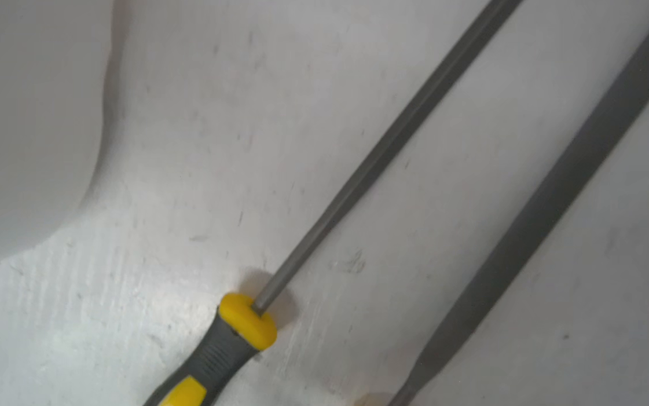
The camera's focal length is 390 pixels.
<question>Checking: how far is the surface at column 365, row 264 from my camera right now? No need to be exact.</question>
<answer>Approximately 0.10 m.</answer>
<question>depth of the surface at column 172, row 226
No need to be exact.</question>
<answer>Approximately 0.10 m.</answer>
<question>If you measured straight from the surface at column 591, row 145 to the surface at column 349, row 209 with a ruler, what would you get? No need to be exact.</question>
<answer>Approximately 0.05 m.</answer>
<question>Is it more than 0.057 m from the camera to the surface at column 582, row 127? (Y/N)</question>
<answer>Y.</answer>
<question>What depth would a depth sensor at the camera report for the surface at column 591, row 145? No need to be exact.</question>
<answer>Approximately 0.09 m.</answer>
